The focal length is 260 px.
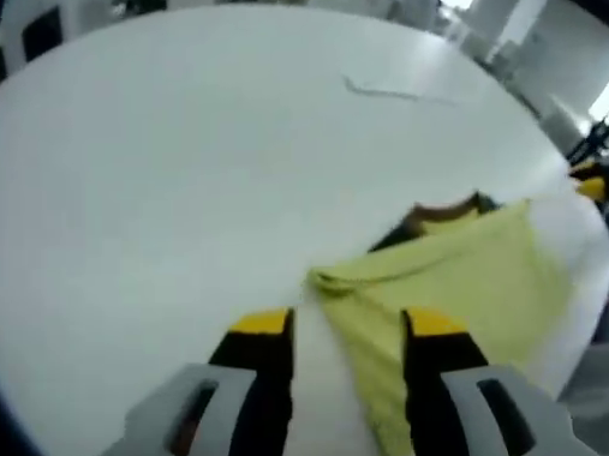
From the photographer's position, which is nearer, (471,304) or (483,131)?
(471,304)

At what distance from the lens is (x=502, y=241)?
257 millimetres

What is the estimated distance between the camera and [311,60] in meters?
0.408

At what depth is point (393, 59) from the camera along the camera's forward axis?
0.491m

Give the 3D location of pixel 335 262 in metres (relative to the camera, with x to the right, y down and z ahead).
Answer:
(0.027, 0.030, 0.224)

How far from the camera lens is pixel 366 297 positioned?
20.2 centimetres

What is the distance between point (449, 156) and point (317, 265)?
272 millimetres

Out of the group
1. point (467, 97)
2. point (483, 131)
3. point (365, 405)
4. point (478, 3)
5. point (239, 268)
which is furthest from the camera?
point (478, 3)

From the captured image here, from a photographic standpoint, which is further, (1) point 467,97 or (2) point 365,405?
(1) point 467,97

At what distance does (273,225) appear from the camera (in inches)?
9.18

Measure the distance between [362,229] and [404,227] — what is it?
0.042 m

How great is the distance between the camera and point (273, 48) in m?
0.414

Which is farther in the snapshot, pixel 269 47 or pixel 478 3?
pixel 478 3

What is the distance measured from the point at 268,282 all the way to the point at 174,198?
123 millimetres

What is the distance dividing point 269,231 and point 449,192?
0.763ft

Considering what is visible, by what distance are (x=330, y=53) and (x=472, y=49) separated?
3717mm

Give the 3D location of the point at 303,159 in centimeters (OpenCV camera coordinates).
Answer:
(-0.2, -7.6, 27.8)

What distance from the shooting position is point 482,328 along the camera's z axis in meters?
0.202

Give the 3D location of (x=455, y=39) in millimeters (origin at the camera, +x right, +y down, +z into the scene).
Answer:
(1522, -1988, 1785)

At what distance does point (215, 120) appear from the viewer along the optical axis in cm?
28.7

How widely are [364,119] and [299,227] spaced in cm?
20.3

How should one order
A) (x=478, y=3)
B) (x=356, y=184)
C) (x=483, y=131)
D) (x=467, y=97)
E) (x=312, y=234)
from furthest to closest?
(x=478, y=3)
(x=467, y=97)
(x=483, y=131)
(x=356, y=184)
(x=312, y=234)

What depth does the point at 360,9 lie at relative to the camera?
1608 mm
